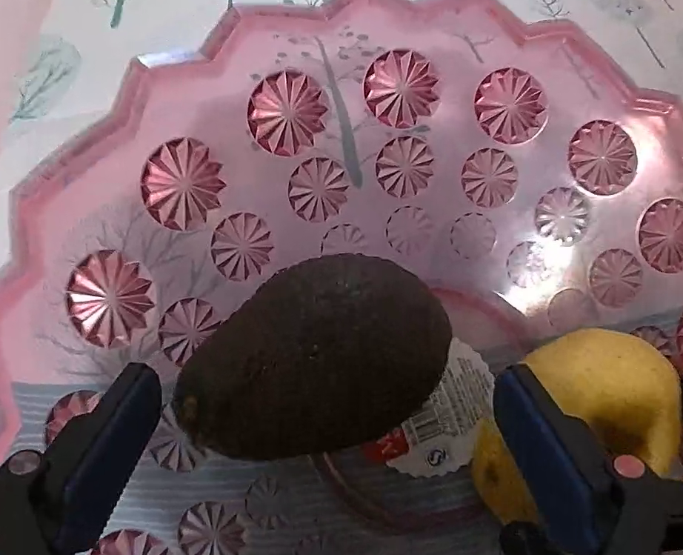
Q1. How much distance separates the camera from the point at (x=137, y=405)?
(A) 15.2 centimeters (B) 38.8 centimeters (C) 24.3 centimeters (D) 9.5 centimeters
A1. (D)

Q2. Tell me the distance between the camera and the point at (x=341, y=41).
(A) 14.1 centimeters (B) 9.0 centimeters (C) 22.2 centimeters
A2. (A)

Q3. Next, the distance between the point at (x=37, y=63) and the point at (x=341, y=41).
(A) 19.0 centimeters (B) 56.4 centimeters (C) 32.8 centimeters (D) 97.1 centimeters
A3. (A)

Q4. Tell me how far into the scene the point at (x=113, y=263) sits, measured from the camera.
(A) 22.6 centimeters (B) 40.8 centimeters (C) 12.5 centimeters
A4. (C)

Q5. Find the depth of the point at (x=240, y=129).
(A) 14.2 centimeters (B) 7.1 centimeters
A5. (A)

Q6. Of the point at (x=37, y=63) and the point at (x=227, y=298), which lies nearer to the camera?
(A) the point at (x=227, y=298) (B) the point at (x=37, y=63)
A6. (A)

Q7. Can you tell if the point at (x=502, y=413) is more than 7.3 centimeters away from the camera?
(A) Yes (B) No
A7. (A)

